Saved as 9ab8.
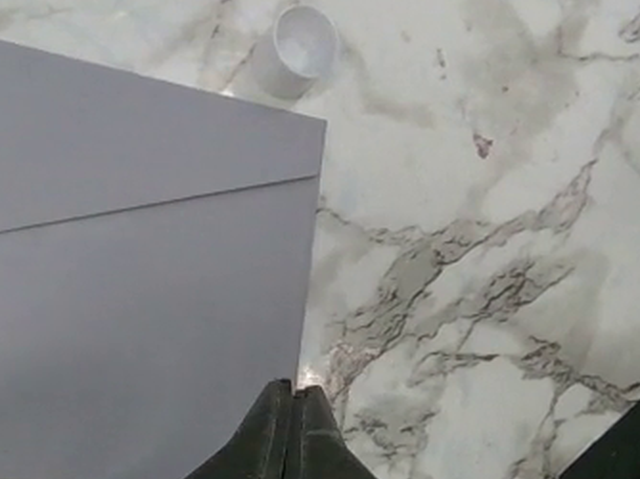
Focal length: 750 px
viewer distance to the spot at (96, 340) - 19.5cm.
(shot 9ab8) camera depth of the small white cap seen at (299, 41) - 23.0cm.
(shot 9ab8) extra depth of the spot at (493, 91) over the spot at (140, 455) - 6.3cm.
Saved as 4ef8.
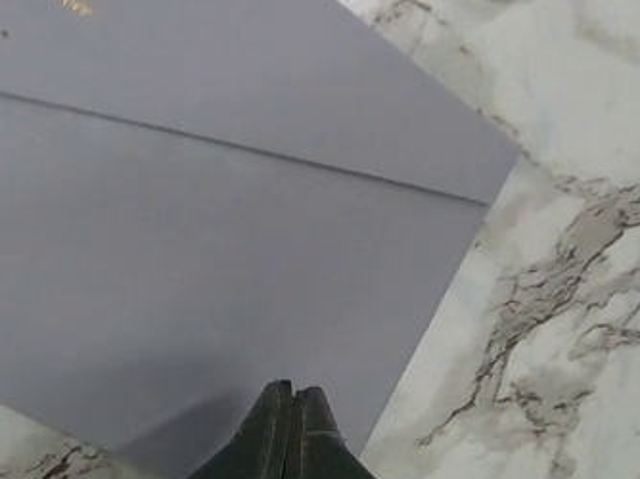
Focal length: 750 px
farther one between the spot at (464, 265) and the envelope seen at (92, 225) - The spot at (464, 265).
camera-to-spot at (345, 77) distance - 17.6cm.
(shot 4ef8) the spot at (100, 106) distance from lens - 15.3cm.
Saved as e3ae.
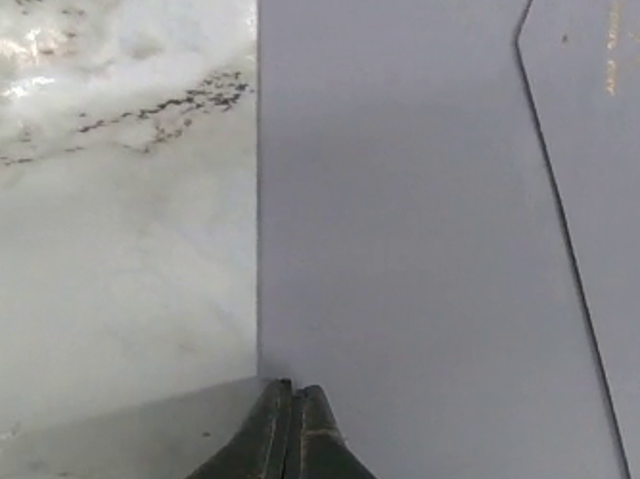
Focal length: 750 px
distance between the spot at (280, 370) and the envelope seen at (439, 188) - 5.0cm.
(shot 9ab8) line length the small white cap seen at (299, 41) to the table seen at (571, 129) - 10.5cm.
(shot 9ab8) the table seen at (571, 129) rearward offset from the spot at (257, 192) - 5.0cm.
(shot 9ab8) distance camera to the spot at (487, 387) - 24.1cm.
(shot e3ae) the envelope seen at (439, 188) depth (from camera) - 15.7cm.
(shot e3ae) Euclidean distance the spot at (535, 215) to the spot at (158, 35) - 8.6cm.
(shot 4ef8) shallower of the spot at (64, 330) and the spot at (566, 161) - The spot at (64, 330).
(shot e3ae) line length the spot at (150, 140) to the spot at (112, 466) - 6.4cm.
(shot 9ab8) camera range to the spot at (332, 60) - 23.3cm.
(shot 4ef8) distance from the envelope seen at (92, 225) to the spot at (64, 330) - 2.2cm.
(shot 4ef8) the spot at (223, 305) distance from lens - 16.3cm.
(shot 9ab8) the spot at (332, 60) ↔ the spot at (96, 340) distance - 10.8cm.
